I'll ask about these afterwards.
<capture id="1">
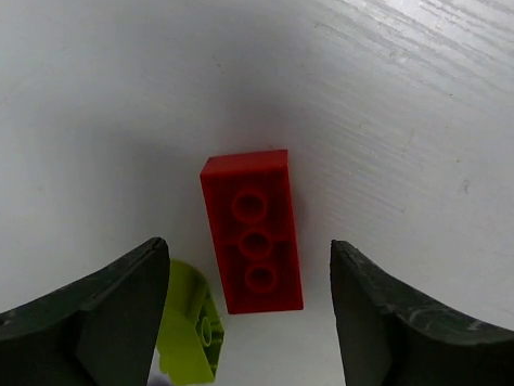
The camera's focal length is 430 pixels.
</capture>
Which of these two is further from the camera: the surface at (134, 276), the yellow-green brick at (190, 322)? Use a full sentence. Of the surface at (134, 276) and the yellow-green brick at (190, 322), the more remote from the camera is the yellow-green brick at (190, 322).
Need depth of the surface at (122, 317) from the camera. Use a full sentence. Seen from the camera, the surface at (122, 317) lies at a depth of 101 millimeters.
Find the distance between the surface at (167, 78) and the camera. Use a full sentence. From where the picture was taken, the surface at (167, 78) is about 162 millimeters away.
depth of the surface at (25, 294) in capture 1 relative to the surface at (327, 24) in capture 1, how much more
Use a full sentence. The additional distance from the camera to the surface at (25, 294) in capture 1, beyond the surface at (327, 24) in capture 1, is 62 millimeters.
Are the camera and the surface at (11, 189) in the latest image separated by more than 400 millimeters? No.
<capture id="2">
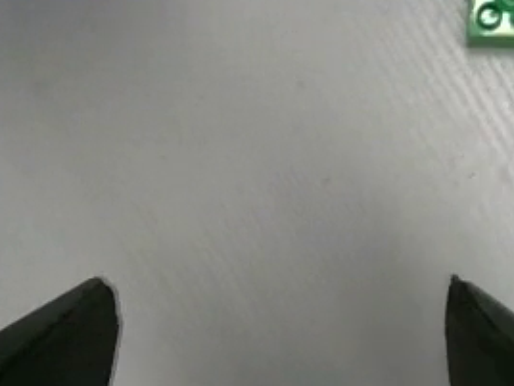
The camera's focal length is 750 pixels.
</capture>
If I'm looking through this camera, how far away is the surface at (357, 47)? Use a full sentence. From the lens, the surface at (357, 47) is about 307 millimeters away.
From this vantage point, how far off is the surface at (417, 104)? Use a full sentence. Seen from the camera, the surface at (417, 104) lies at a depth of 299 millimeters.
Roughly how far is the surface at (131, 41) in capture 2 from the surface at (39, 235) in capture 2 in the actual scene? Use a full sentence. The distance of the surface at (131, 41) in capture 2 from the surface at (39, 235) in capture 2 is about 96 millimeters.
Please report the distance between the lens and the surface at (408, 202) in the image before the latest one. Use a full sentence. The estimated depth of the surface at (408, 202) in the image before the latest one from the camera is 175 millimeters.
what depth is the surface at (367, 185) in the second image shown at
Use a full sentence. The surface at (367, 185) in the second image shown appears at a camera distance of 304 millimeters.
